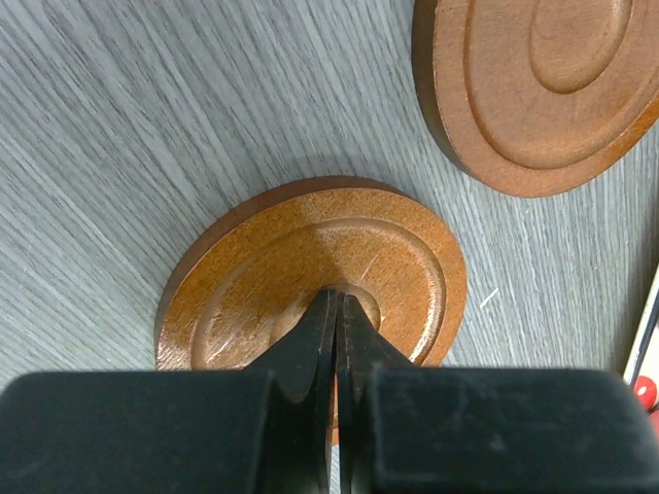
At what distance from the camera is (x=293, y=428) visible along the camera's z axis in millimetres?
47

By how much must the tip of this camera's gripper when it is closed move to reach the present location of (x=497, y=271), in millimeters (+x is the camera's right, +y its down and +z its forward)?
(69, -9, 33)

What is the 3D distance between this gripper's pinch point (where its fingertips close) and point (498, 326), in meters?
0.093

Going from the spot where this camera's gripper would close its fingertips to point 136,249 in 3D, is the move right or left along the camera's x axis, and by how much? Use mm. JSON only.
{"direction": "left", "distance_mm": 54}

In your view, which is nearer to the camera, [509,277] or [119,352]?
[119,352]

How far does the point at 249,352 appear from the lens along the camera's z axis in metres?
0.141

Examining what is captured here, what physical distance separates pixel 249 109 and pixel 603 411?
10.6 cm

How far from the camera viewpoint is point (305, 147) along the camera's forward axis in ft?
0.417

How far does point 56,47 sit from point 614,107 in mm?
167

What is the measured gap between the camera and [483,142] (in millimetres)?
135

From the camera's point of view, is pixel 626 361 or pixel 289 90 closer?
pixel 289 90

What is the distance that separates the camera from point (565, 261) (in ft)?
0.643

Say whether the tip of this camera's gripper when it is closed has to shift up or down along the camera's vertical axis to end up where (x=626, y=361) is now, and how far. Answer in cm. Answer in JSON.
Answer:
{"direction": "down", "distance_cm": 5.2}

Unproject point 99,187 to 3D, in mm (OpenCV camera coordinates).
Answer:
(-57, -15, 112)

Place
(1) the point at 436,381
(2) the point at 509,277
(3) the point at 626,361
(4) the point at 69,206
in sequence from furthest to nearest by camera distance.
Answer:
1. (3) the point at 626,361
2. (2) the point at 509,277
3. (4) the point at 69,206
4. (1) the point at 436,381

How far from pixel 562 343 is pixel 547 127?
13.2cm

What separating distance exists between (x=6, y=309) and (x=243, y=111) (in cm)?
8.1

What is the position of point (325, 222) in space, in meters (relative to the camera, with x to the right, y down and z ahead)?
(-0.001, -0.007, 0.128)

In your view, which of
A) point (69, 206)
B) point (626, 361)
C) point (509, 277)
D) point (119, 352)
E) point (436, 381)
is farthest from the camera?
point (626, 361)

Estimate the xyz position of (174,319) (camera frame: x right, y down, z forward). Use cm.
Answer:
(-4.3, 2.0, 12.5)

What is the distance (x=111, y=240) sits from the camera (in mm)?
119

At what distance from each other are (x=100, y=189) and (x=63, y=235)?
0.051 feet

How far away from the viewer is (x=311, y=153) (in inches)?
5.06

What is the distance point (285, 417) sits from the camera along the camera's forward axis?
0.045 meters

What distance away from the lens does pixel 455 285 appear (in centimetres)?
15.8

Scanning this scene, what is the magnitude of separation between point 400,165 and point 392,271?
3.4cm

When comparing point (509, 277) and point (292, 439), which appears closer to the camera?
point (292, 439)
